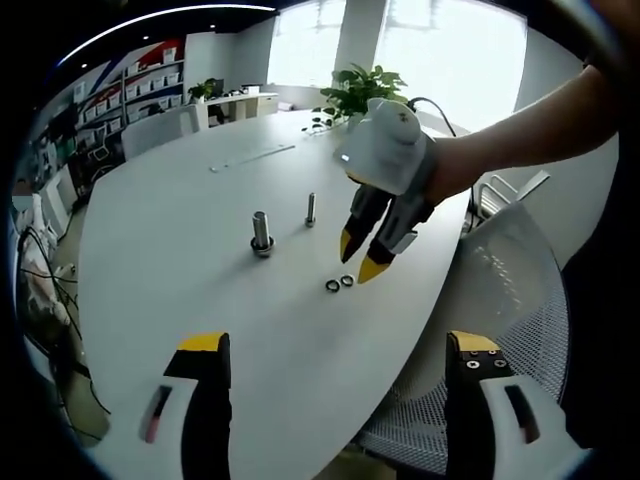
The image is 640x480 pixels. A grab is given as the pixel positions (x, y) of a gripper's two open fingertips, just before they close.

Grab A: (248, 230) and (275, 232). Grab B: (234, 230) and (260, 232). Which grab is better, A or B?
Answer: A

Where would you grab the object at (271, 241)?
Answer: [[250, 235], [272, 232]]

